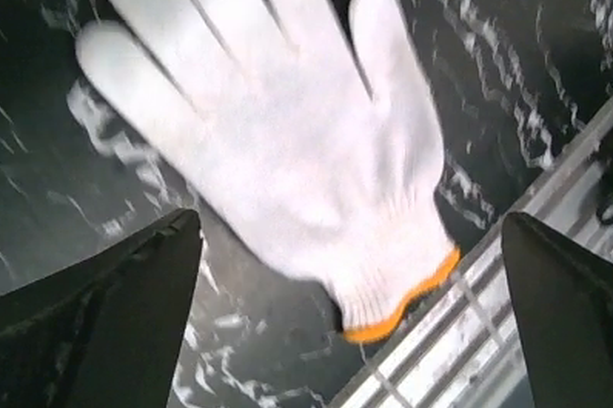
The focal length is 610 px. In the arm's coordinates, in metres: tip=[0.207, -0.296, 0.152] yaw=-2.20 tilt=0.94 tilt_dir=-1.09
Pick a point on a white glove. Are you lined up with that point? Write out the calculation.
White glove: at (308, 139)
Going straight down, the gripper lands at: (190, 174)
Error right in the image ≈ 0.057 m
Error up in the image ≈ 0.015 m
Image right, in the arm's axes = (cos(yaw), sin(yaw)) = (cos(-2.20), sin(-2.20)) = (-0.589, -0.808)
Image up, in the arm's axes = (-sin(yaw), cos(yaw)) = (0.808, -0.589)
Move = error right × image right + error up × image up = 0.057 × (-0.589, -0.808) + 0.015 × (0.808, -0.589) = (-0.021, -0.055) m
Goal = tip + move = (0.207, -0.296) + (-0.021, -0.055) = (0.186, -0.351) m
Distance to move = √((-0.021)² + (-0.055)²) = 0.059 m
Lined up (within 0.02 m)? 0.059 ≥ 0.02, so no
